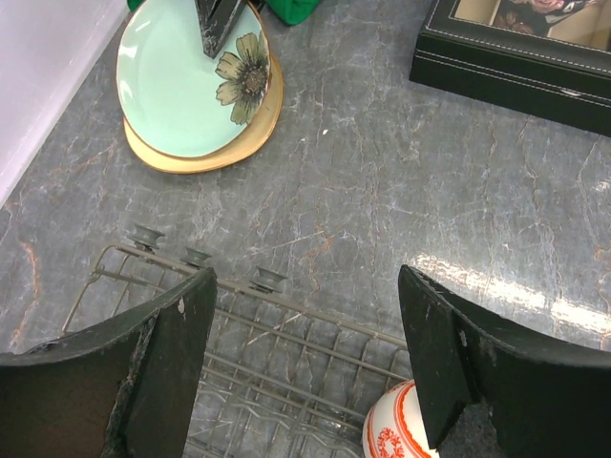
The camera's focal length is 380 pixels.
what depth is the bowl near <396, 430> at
269 millimeters
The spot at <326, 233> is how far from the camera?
410 millimeters
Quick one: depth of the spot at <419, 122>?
435 millimeters
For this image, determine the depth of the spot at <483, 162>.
411 millimeters
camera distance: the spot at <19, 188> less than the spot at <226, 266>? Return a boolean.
false
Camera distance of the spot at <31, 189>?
473 millimeters
